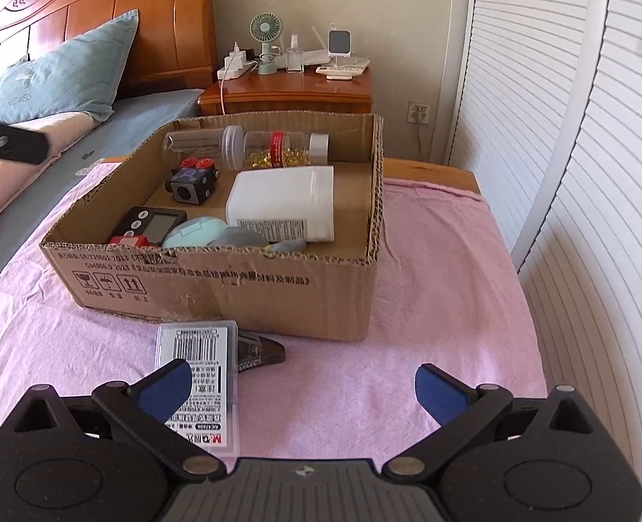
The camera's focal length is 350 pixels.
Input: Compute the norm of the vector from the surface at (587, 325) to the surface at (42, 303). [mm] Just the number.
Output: 648
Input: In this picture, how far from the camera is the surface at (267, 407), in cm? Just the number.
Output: 20.4
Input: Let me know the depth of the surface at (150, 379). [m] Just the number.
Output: 0.098
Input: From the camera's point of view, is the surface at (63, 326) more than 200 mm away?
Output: yes
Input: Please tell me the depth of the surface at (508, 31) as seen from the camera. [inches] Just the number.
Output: 24.8
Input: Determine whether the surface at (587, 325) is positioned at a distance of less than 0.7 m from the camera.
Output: yes
